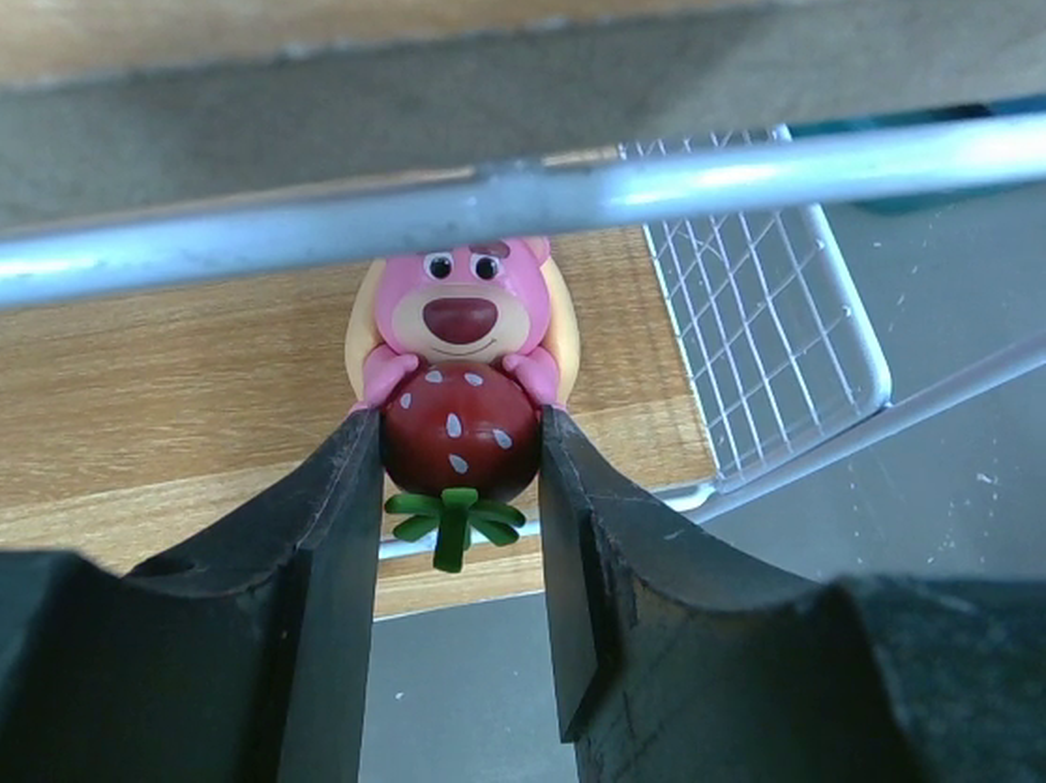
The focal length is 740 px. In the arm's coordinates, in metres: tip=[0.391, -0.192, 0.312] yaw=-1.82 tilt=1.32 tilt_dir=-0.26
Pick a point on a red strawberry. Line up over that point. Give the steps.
Red strawberry: at (460, 424)
Where the gripper would land: (460, 428)
Offset right in the picture ≈ 0.000 m
Offset up in the picture ≈ -0.003 m
Picture right, in the arm's axes = (cos(yaw), sin(yaw)) = (cos(-1.82), sin(-1.82)) = (-0.247, -0.969)
Picture up, in the arm's axes = (-sin(yaw), cos(yaw)) = (0.969, -0.247)
Move = offset right · picture right + offset up · picture up = 0.000 · (-0.247, -0.969) + (-0.003) · (0.969, -0.247) = (-0.003, 0.001) m
New position = tip + move = (0.391, -0.192) + (-0.003, 0.001) = (0.388, -0.191) m
Length of the move = √((-0.003)² + 0.001²) = 0.003 m
Lined up already (within 0.02 m)? 0.003 < 0.02, so yes
